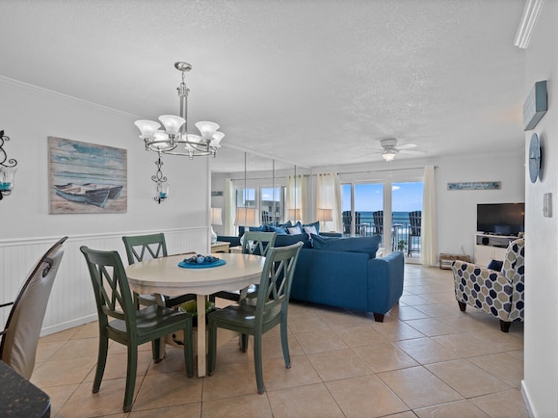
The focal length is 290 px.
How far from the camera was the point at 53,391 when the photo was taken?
2035 millimetres

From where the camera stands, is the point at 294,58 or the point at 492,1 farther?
the point at 294,58

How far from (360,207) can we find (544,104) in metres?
5.96

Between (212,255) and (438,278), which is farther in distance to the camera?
(438,278)

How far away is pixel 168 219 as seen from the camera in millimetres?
4151

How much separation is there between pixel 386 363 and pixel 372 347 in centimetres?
29

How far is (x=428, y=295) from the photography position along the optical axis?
4.18 metres

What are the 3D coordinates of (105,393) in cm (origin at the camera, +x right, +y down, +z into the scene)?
(-115, 122, 199)

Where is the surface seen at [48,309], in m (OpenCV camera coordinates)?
(-2.27, 0.99, 3.00)

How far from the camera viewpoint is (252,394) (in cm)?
196

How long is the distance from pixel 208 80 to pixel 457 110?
8.96ft

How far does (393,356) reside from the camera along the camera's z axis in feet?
7.99

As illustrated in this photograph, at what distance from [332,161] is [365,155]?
99 centimetres

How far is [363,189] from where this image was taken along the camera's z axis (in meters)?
7.26

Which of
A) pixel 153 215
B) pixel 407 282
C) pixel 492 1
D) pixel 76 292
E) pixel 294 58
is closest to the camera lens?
pixel 492 1

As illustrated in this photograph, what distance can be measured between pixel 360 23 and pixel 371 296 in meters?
2.61

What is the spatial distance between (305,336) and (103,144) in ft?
9.97

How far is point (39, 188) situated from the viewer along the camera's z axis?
294cm

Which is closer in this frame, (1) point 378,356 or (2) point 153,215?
(1) point 378,356

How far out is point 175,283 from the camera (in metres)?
1.88

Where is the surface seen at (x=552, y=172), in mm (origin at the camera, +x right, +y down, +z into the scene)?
(1286, -170, 1338)

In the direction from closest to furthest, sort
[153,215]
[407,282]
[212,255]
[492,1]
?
[492,1], [212,255], [153,215], [407,282]

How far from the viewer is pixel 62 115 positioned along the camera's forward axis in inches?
121
